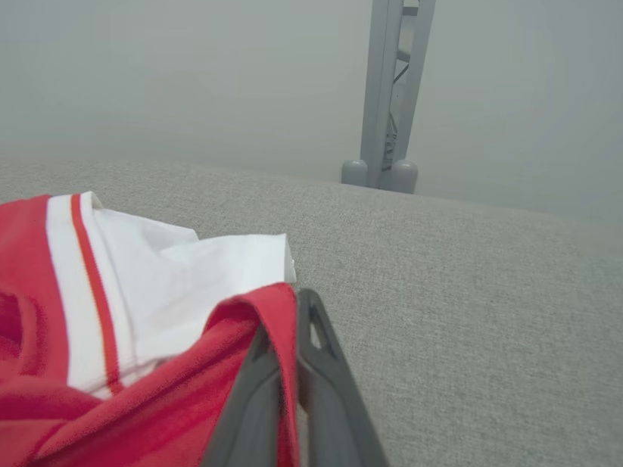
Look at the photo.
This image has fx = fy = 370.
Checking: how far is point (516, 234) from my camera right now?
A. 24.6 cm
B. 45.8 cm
A
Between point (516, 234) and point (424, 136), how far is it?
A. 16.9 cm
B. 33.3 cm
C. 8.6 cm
B
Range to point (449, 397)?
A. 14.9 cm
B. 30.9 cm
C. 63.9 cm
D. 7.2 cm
A
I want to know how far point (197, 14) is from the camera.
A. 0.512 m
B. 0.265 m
A
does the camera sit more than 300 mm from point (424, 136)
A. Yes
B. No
A
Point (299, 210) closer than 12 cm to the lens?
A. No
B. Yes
A
